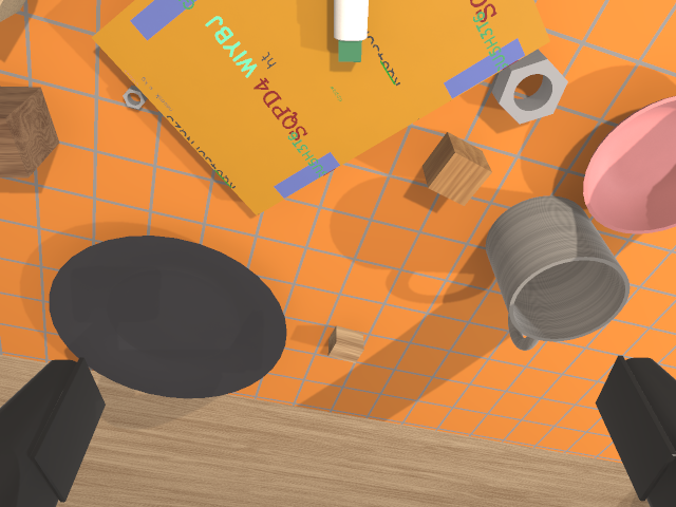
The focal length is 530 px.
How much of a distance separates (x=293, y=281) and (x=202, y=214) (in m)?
0.100

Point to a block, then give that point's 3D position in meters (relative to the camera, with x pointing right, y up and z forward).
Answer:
(455,169), at (0.082, 0.058, 0.366)

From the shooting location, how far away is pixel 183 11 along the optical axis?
12.35 inches

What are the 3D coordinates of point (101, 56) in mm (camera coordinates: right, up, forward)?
(-156, 130, 347)

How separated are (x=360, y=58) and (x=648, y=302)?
14.34 inches

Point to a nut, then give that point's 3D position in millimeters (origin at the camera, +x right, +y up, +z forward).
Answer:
(537, 100), at (135, 104, 358)

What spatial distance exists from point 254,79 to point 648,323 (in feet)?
1.416

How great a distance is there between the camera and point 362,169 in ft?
1.318

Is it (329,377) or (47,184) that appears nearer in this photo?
(47,184)

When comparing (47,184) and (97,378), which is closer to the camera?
(47,184)

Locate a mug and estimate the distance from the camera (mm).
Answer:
(561, 287), 445 mm

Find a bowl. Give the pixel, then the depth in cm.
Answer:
(636,172), 40.0 cm

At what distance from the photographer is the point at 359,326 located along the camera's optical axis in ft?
1.671

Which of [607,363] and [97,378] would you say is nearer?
[607,363]

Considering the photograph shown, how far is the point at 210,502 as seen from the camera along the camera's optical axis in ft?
6.850

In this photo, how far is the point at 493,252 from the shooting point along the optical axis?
1.390ft

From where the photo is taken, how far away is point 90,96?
0.364 meters

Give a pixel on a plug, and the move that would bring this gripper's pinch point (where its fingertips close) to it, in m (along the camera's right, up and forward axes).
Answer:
[350, 27], offset (0.005, 0.157, 0.197)

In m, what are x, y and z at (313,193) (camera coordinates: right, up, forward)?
(-0.020, 0.047, 0.415)

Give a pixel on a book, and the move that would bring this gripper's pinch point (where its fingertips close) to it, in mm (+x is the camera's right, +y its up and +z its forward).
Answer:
(294,82), offset (-31, 137, 233)

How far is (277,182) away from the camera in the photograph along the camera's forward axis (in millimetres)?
387

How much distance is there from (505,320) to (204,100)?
1.107 feet

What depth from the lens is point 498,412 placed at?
598 mm
